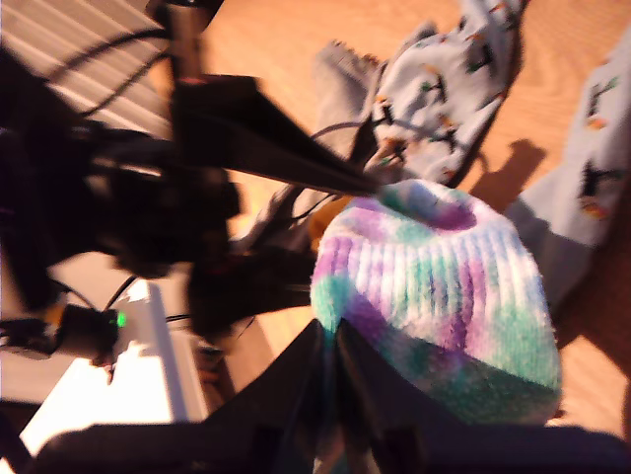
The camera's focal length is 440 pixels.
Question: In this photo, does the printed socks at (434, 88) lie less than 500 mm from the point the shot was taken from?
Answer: Yes.

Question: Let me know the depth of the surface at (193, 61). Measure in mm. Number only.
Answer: 180

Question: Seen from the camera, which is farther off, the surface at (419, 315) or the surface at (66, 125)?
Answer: surface at (66, 125)

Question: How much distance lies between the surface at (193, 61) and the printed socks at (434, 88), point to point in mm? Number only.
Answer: 179

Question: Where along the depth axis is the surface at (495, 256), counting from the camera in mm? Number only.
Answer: 140

